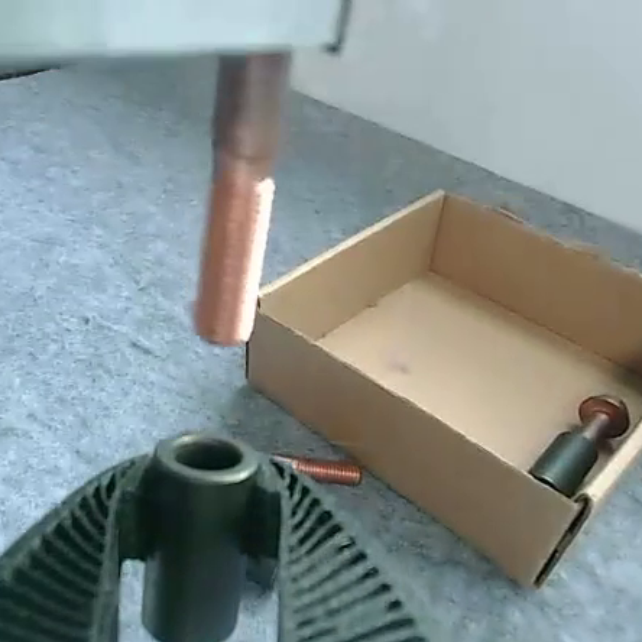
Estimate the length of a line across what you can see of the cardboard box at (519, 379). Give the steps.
True size ≈ 15.6 cm
Edge pixels: (339, 246), (632, 462)
Size in pixels = √((632 − 339)² + (462 − 246)²) = 364 px
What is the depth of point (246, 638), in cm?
22.1
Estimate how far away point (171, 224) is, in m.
0.432
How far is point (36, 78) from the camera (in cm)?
64.0
